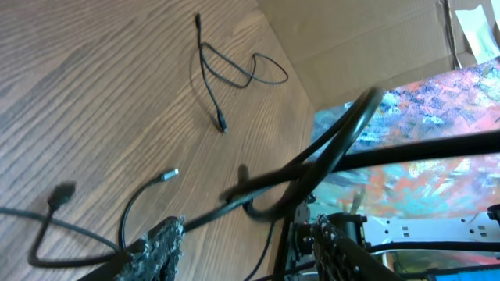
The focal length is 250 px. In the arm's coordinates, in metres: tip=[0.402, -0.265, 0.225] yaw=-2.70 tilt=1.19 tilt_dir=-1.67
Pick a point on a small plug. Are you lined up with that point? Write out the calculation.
Small plug: pixel (63, 192)
Going straight down, the gripper lands at: (40, 248)
Error right in the picture ≈ 0.002 m
Error up in the picture ≈ 0.051 m
Picture right, in the arm's axes = (cos(yaw), sin(yaw)) = (cos(-2.70), sin(-2.70)) = (-0.904, -0.427)
Picture up, in the arm's axes = (-sin(yaw), cos(yaw)) = (0.427, -0.904)
Move = error right * picture right + error up * picture up = 0.002 * (-0.904, -0.427) + 0.051 * (0.427, -0.904) = (0.020, -0.047) m
New position = tip + move = (0.402, -0.265) + (0.020, -0.047) = (0.422, -0.312) m
Length of the move = sqrt(0.020^2 + (-0.047)^2) = 0.051 m
Lined up (within 0.02 m)? 0.051 >= 0.02, so no
